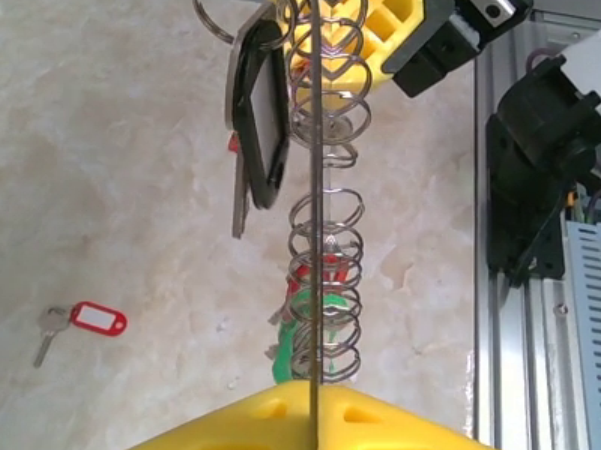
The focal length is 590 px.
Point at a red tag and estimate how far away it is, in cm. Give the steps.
Location: (92, 317)
Opposite edges: (73, 310), (125, 328)
Span in pixels = sqrt((125 - 73)**2 + (328 - 310)**2) = 55 px
Actual span ~ 4.8 cm
Depth = focal length * actual span / span in pixels = 590 * 4.8 / 55 = 51.5 cm
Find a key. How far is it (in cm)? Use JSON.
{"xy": [53, 321], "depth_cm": 49.4}
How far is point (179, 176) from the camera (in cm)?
59.3
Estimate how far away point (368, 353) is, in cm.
49.8
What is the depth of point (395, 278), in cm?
54.1
